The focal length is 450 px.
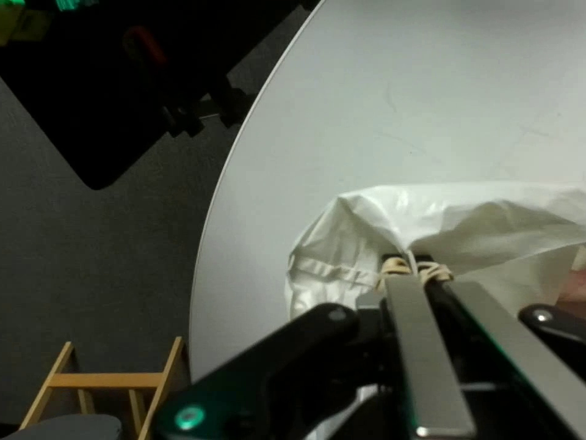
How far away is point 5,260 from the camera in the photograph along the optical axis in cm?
181.6

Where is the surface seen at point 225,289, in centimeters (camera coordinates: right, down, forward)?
(-5.2, 5.4, 35.3)

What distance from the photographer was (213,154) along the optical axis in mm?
1326

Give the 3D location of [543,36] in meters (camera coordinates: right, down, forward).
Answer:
(0.125, -0.092, 0.216)

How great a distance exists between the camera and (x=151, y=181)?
143.9cm

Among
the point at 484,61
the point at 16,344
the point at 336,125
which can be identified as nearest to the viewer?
the point at 484,61

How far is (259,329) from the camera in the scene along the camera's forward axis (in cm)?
35.5

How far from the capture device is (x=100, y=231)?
5.221ft

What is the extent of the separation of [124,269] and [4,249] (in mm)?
537

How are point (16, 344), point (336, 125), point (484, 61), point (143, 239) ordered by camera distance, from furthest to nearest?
point (16, 344) > point (143, 239) > point (336, 125) > point (484, 61)

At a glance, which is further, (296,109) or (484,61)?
(296,109)

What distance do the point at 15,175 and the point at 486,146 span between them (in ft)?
5.75

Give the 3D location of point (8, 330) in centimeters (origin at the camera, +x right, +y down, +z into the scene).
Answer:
(-119.1, 46.5, 198.4)

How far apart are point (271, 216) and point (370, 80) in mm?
114

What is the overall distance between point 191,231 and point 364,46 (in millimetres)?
1266

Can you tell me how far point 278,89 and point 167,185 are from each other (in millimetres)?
1204

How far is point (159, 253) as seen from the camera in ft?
5.05

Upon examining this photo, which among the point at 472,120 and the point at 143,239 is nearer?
the point at 472,120

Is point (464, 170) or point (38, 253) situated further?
point (38, 253)

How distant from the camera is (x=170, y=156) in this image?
1.38m

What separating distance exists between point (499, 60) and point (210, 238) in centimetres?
22.5

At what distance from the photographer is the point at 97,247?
1626 mm

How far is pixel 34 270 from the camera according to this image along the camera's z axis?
178.1 cm
